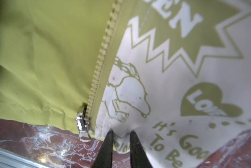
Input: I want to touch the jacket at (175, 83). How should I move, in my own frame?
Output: Right by 1.5 inches, up by 2.1 inches and back by 0.0 inches
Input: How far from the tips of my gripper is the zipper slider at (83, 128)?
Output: Approx. 1.3 inches
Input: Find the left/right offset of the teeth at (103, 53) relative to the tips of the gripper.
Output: Left by 0.4 inches
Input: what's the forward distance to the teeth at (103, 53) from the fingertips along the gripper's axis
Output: Approx. 0.2 inches
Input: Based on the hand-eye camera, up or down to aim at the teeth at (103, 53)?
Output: Up
